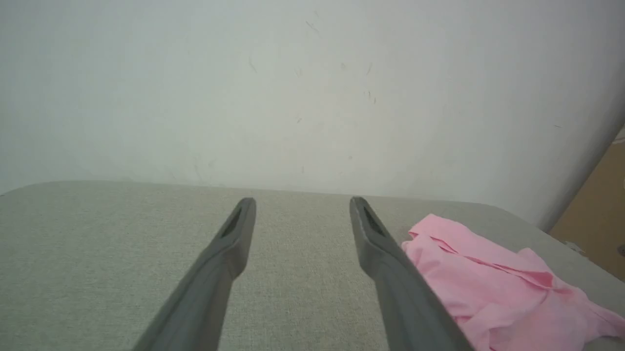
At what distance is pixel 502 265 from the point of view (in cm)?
28.4

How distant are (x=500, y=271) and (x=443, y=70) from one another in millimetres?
481

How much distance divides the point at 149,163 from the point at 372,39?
1.883ft

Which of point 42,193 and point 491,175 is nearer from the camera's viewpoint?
point 42,193

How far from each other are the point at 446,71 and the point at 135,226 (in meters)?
0.699

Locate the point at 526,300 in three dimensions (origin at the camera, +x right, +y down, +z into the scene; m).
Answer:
(0.229, 0.137, 0.238)

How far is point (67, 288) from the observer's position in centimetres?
21.6

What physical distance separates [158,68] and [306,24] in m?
0.311

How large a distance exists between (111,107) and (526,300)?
2.404 feet

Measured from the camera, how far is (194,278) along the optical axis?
0.207ft

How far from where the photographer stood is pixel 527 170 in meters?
0.775

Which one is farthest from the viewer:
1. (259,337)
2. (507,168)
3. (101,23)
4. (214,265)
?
(507,168)

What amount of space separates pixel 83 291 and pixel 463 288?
375 mm

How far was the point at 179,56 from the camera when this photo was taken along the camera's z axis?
0.472m

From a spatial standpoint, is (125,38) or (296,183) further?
(296,183)

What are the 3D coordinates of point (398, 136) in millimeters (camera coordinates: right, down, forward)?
(238, -88, 634)

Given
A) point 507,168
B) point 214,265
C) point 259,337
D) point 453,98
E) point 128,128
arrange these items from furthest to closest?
1. point 507,168
2. point 453,98
3. point 128,128
4. point 259,337
5. point 214,265

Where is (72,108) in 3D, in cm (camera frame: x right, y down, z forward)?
(-48.2, -12.7, 47.4)

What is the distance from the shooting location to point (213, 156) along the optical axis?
0.572m

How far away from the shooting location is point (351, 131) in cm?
60.4

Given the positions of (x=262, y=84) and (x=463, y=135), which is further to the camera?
(x=463, y=135)

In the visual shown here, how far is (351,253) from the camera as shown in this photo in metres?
0.314

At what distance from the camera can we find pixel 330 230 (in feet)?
1.166
